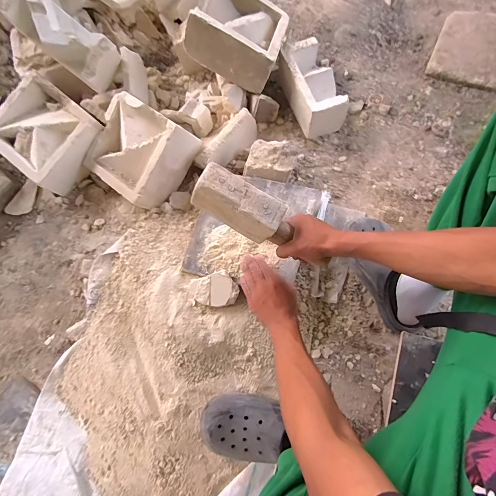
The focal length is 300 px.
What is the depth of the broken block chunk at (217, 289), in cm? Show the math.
Edge pixels: (188, 289), (239, 289)
Physical span ≈ 10.6 cm
Apparent span = 239 - 188 = 51 px
Depth = focal length * physical span / apparent span = 300 * 10.6 / 51 = 62.4 cm
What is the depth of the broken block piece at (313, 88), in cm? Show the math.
Edge pixels: (286, 42), (330, 134)
Physical span ≈ 25.3 cm
Apparent span = sqrt((330 - 286)^2 + (134 - 42)^2) = 102 px
Depth = focal length * physical span / apparent span = 300 * 25.3 / 102 = 74.4 cm
